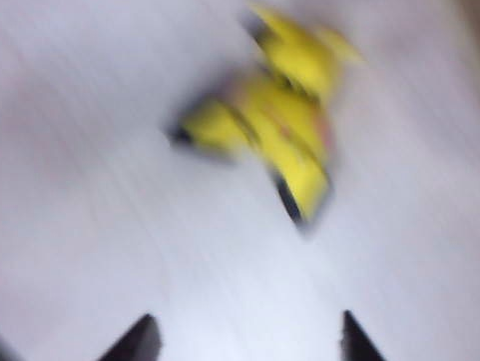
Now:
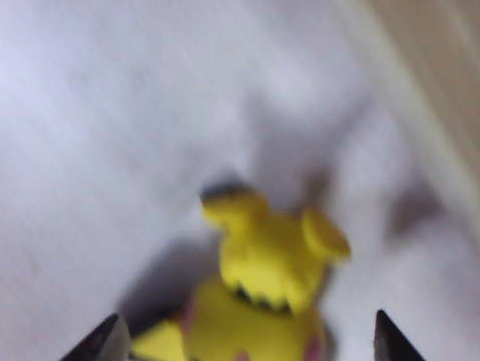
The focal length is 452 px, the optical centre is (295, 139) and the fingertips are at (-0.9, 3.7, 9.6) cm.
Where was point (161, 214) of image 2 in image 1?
[213, 37]
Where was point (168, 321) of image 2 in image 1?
[216, 99]
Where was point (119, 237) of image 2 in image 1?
[178, 52]
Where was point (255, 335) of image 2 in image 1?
[293, 111]
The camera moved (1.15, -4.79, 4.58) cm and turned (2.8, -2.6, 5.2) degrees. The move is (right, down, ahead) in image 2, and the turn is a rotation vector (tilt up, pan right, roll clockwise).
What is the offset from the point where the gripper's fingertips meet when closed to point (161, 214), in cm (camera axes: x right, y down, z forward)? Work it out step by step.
In image 1: (213, 37)
Lens distortion: small
Without the rotation = (213, 37) rotated by (-2.8, 2.6, -5.2) degrees = (227, 67)
Shift in y = 67 − 214 = -147 px
Pixels from centre = 67 − 139 = -72 px
Depth = (focal length × move down − pixels from centre × move ahead) ÷ shift = (452 × (-4.79) − (-72) × 4.58) ÷ (-147) = (-2165.08 − (-329.76)) ÷ (-147) = -1835.32 ÷ (-147) = 12.5 cm
Right of the camera = (x − centre x) × depth ÷ focal length = (161 − 295) × 12.5 ÷ 452 = -3.7 cm
Down from the camera = (y − centre y) × depth ÷ focal length = (214 − 139) × 12.5 ÷ 452 = 2.1 cm
Offset = (right, down, depth) − fingertips = (-3.7, 2.1, 12.5) − (-0.9, 3.7, 9.6) = (-2.8, -1.6, 2.9) cm
Would the fingertips close on that exact spot? no
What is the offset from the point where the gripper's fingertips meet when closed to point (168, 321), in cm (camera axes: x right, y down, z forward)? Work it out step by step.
In image 1: (216, 99)
Lens distortion: small
Without the rotation = (216, 99) rotated by (-2.8, 2.6, -5.2) degrees = (235, 128)
Shift in y = 128 − 321 = -193 px
Pixels from centre = 128 − 139 = -11 px
Depth = (focal length × move down − pixels from centre × move ahead) ÷ shift = (452 × (-4.79) − (-11) × 4.58) ÷ (-193) = (-2165.08 − (-50.38)) ÷ (-193) = -2114.7 ÷ (-193) = 11.0 cm
Right of the camera = (x − centre x) × depth ÷ focal length = (168 − 295) × 11.0 ÷ 452 = -3.1 cm
Down from the camera = (y − centre y) × depth ÷ focal length = (321 − 139) × 11.0 ÷ 452 = 4.4 cm
Offset = (right, down, depth) − fingertips = (-3.1, 4.4, 11.0) − (-0.9, 3.7, 9.6) = (-2.2, 0.7, 1.4) cm
Would the fingertips close on that exact spot? maybe
